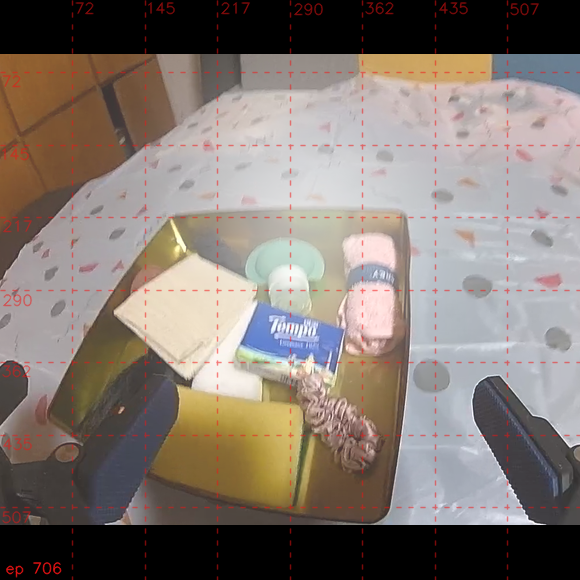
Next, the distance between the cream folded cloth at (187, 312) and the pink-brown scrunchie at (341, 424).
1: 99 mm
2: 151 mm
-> 2
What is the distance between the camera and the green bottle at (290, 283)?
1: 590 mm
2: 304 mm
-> 2
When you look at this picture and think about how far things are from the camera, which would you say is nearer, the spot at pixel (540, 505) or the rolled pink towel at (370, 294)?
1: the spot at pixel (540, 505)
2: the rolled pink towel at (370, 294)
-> 1
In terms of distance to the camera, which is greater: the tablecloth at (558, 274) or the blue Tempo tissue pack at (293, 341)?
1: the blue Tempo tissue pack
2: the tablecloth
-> 2
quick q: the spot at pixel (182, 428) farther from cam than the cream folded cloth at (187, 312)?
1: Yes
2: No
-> 2
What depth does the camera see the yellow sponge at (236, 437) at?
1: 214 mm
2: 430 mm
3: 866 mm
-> 1
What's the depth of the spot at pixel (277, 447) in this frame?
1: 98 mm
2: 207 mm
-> 2
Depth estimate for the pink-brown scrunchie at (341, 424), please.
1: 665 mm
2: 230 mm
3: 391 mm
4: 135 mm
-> 2
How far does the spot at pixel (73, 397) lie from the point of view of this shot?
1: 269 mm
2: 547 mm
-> 1
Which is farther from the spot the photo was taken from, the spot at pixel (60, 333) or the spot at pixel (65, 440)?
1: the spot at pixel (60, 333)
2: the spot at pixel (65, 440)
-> 1
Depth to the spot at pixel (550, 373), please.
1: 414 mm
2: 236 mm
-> 2
